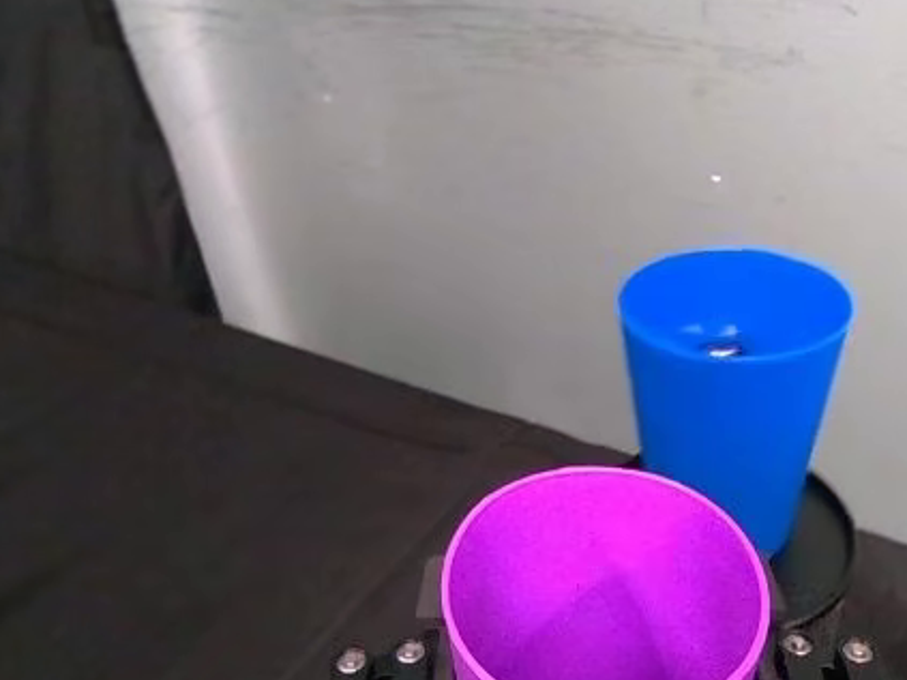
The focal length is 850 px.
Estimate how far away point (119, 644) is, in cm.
35.9
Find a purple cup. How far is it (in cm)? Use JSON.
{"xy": [605, 597], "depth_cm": 16.0}
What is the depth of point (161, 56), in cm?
91.7
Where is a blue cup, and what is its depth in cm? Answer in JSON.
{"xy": [734, 331], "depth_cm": 26.1}
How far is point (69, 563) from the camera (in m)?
0.40
